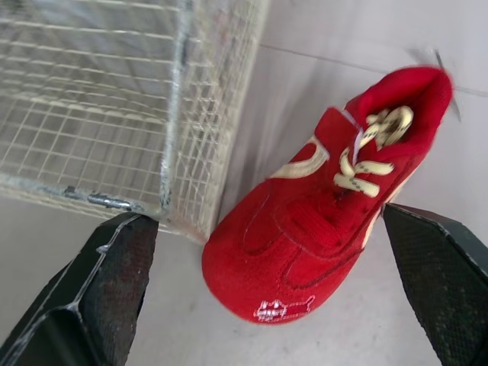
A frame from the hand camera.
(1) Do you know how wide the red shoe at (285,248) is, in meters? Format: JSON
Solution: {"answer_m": 0.053}
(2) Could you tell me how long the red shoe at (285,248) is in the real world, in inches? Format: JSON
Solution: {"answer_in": 6.5}
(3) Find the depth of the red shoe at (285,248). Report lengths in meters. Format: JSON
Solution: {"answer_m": 0.146}
